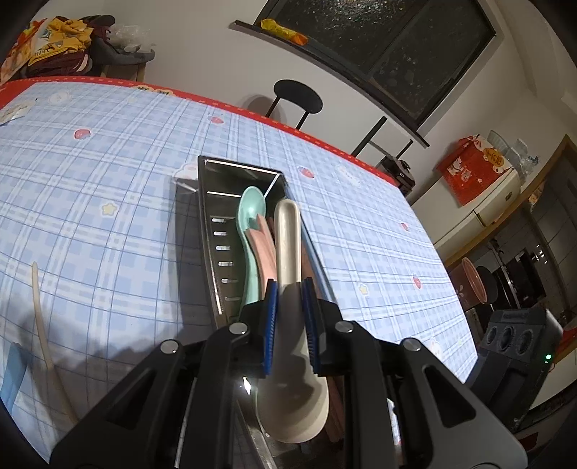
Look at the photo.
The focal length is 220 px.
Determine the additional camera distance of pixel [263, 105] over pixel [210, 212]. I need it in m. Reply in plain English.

Pixel [263, 105] is farther by 0.851 meters.

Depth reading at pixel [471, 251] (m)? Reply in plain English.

1.607 meters.

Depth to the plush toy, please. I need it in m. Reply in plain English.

I'd need a view that shows the plush toy, and this one doesn't.

